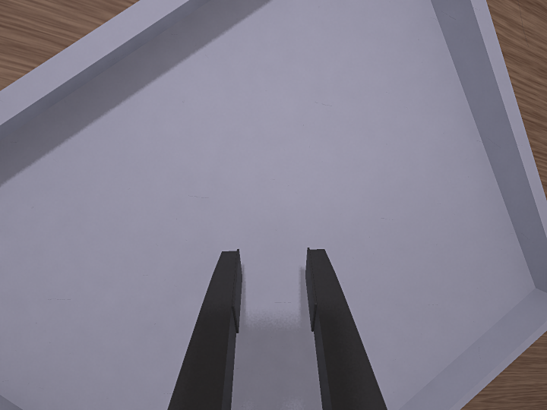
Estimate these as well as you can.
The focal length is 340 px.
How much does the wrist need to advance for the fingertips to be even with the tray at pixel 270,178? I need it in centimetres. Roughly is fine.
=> 3 centimetres
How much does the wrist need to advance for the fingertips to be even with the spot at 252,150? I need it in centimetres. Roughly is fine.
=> 4 centimetres
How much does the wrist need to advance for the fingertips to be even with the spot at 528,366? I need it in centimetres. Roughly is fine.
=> 2 centimetres
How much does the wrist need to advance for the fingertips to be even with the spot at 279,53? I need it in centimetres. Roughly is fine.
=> 5 centimetres
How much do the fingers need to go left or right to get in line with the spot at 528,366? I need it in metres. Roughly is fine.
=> 0.18 metres to the right
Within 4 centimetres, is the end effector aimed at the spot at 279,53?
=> No
